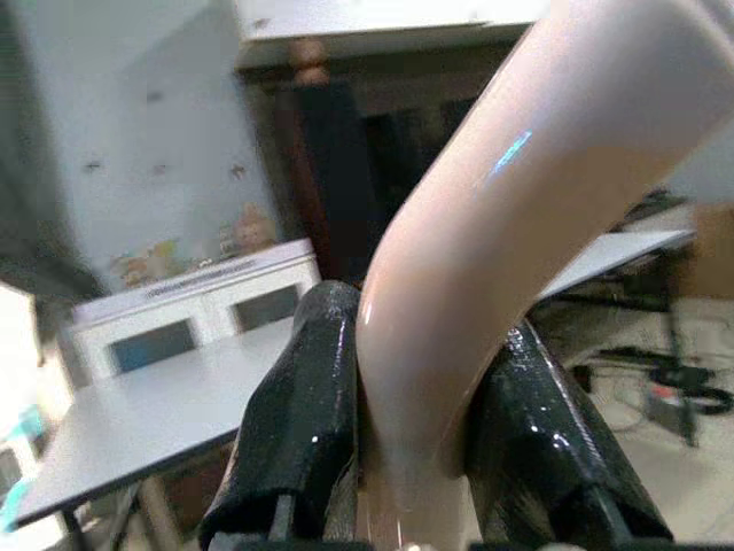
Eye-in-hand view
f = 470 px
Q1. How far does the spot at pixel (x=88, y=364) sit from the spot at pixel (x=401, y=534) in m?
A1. 1.195

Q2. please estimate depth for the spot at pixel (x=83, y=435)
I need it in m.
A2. 0.856

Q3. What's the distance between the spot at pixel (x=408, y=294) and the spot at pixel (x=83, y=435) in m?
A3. 1.000

